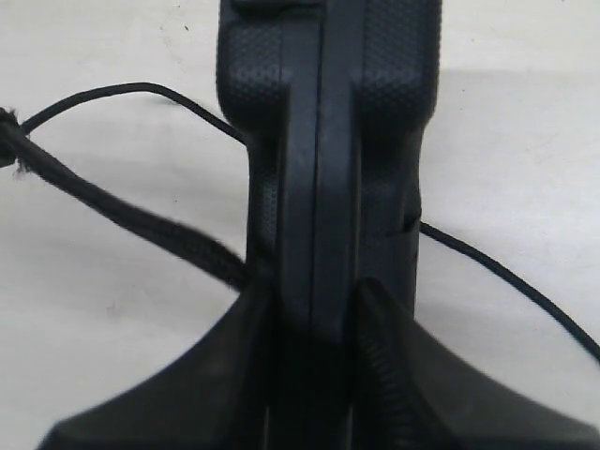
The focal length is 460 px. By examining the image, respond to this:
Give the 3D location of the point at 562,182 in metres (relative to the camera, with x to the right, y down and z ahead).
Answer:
(0.161, -0.014, 0.285)

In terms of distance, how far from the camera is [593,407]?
273 mm

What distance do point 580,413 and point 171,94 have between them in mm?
350

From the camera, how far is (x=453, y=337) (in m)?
0.299

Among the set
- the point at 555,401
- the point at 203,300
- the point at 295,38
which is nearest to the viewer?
the point at 295,38

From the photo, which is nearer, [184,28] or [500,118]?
[500,118]

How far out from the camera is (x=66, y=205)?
38.4 cm

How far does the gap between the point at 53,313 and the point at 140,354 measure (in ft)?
0.281

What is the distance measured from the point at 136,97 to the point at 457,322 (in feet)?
0.960

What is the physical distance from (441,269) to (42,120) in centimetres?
34.2

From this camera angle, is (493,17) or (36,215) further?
(36,215)

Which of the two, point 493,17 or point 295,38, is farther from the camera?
point 493,17

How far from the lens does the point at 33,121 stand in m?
0.395

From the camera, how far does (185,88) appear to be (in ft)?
1.185

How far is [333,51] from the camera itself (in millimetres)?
111

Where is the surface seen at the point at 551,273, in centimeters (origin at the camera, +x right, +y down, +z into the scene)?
(15.3, 4.1, 28.3)

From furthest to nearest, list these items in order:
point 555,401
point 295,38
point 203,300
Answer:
point 203,300, point 555,401, point 295,38

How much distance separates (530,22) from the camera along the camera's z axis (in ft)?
0.977

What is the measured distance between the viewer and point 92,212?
37.7cm

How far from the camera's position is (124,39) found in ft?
1.245

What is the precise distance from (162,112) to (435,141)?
0.209 meters

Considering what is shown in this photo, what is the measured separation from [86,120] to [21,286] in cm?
15.0

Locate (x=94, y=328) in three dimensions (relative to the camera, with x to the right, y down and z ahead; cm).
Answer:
(-16.2, 9.8, 36.8)
